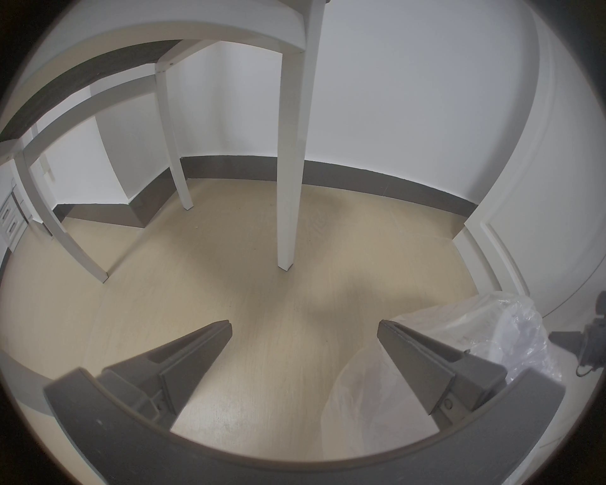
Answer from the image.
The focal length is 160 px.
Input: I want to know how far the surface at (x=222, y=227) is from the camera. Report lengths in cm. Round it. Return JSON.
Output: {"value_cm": 41}
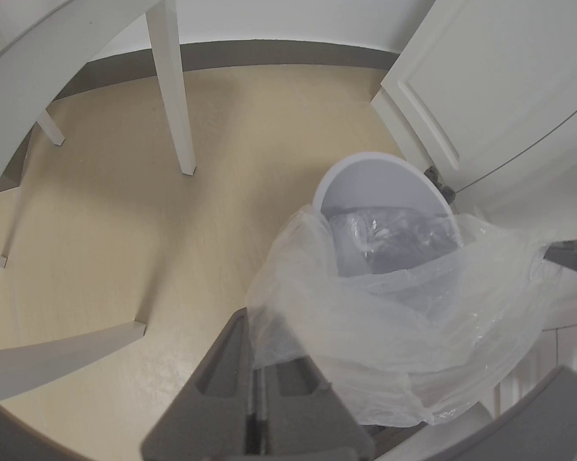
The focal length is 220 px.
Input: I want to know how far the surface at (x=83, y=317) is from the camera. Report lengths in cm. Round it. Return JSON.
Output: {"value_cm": 30}
